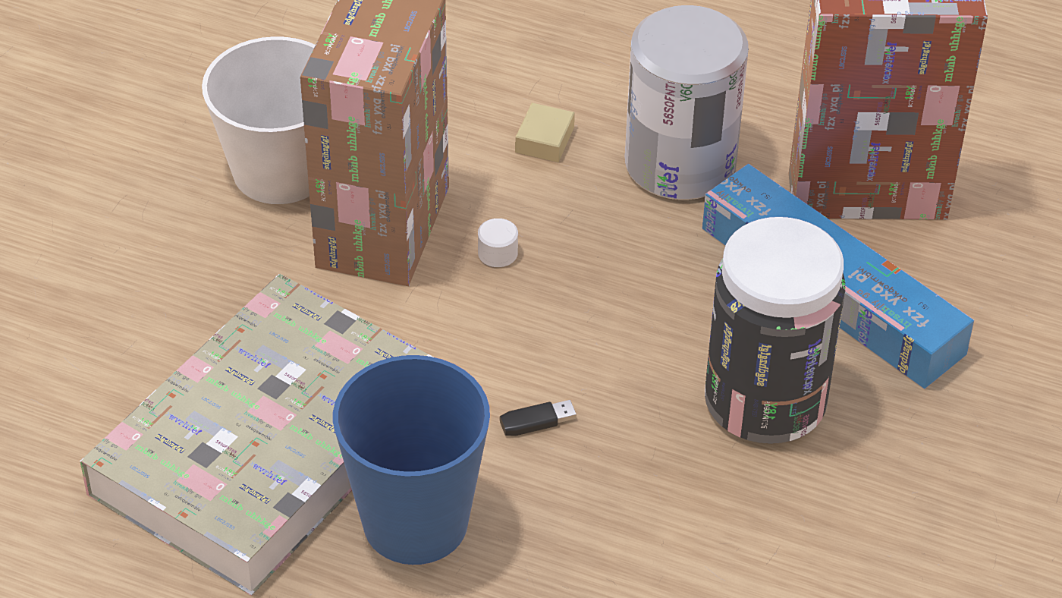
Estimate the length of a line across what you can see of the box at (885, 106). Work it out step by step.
Real size ≈ 10.6 cm
Opposite edges: (798, 95), (967, 117)
Size in pixels = sqrt((967 - 798)^2 + (117 - 95)^2) = 170 px
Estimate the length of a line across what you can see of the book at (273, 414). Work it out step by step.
Real size ≈ 18.4 cm
Opposite edges: (157, 537), (365, 319)
Size in pixels = sqrt((365 - 157)^2 + (537 - 319)^2) = 301 px
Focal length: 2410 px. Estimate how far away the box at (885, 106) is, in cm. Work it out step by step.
Distance from the camera = focal length * real size / size in pixels = 2410 * 10.6 / 170 = 150.3 cm
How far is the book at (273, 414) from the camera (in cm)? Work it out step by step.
Distance from the camera = focal length * real size / size in pixels = 2410 * 18.4 / 301 = 147.3 cm
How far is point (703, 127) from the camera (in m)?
1.523
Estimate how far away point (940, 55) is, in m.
1.459
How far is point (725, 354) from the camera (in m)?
1.393
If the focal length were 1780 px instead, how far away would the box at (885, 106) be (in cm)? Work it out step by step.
Distance from the camera = focal length * real size / size in pixels = 1780 * 10.6 / 170 = 111.0 cm
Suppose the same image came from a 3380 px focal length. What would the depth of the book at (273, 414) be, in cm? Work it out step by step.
Distance from the camera = focal length * real size / size in pixels = 3380 * 18.4 / 301 = 206.6 cm
